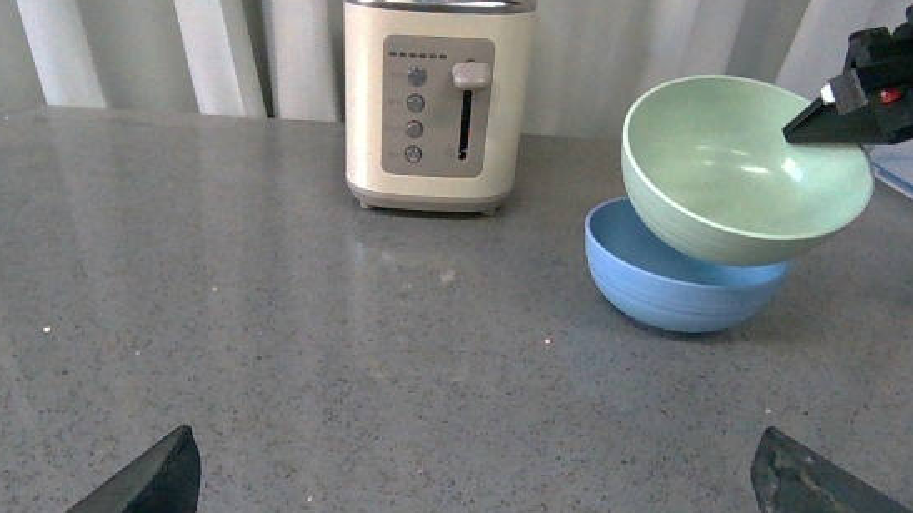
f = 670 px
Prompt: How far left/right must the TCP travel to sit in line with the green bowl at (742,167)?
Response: right: 22.1 cm

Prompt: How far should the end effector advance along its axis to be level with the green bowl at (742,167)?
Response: 36.3 cm

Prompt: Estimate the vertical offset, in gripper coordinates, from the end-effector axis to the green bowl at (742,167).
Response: down: 7.1 cm

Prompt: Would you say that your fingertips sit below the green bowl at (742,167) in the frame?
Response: yes

